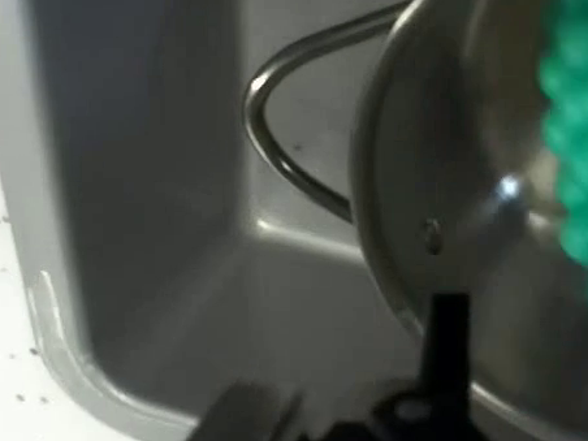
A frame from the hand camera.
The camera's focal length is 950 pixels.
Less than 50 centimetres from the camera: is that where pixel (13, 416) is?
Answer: yes
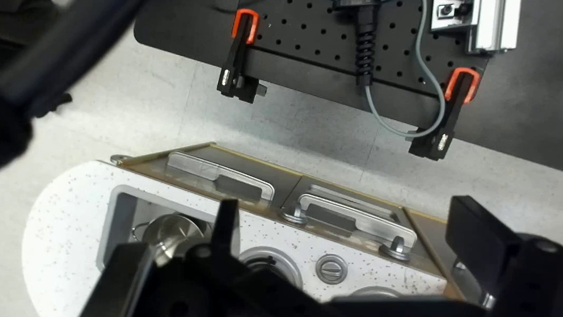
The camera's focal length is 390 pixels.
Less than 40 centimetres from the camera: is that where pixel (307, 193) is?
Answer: no
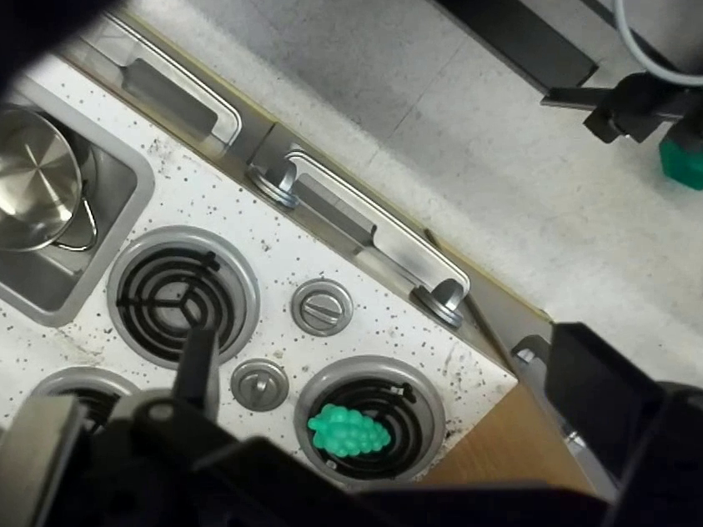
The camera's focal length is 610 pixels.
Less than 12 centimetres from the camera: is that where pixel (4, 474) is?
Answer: yes
